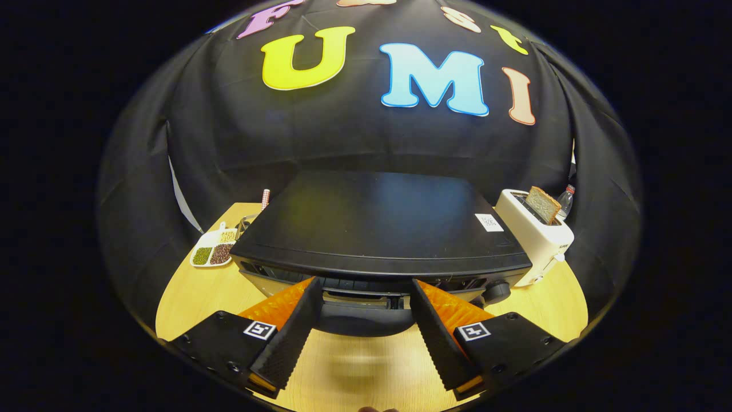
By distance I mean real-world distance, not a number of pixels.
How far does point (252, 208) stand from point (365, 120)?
439mm

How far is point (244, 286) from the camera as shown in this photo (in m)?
0.25

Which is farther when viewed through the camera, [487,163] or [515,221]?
[487,163]

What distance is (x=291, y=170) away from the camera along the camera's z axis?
504 mm

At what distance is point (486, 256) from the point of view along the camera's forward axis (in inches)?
5.72

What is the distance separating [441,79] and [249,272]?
629 mm

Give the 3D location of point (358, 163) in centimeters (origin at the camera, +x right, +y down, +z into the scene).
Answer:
(-3.5, -15.0, 50.9)

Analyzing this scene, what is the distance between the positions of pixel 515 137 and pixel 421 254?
67.2 cm

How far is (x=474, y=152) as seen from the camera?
0.50m

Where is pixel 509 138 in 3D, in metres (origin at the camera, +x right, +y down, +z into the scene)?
(0.492, -0.291, 0.466)

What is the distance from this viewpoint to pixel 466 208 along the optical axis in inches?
8.56

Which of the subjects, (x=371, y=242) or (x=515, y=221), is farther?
(x=515, y=221)

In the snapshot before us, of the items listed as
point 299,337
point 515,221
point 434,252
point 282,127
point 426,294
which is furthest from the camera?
point 282,127

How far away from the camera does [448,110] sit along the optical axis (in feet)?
1.40

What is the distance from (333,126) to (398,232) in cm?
41.2

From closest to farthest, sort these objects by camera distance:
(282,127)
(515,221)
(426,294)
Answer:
(426,294), (515,221), (282,127)

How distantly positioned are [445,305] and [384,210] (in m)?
0.13

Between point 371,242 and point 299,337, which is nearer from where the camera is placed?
point 299,337

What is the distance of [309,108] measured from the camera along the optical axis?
16.02 inches

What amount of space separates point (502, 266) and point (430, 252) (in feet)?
0.25

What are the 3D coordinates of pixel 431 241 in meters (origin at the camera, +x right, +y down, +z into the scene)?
(0.056, 0.034, 0.164)

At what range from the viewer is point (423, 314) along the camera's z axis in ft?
0.32

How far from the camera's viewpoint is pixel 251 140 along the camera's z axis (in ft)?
1.42
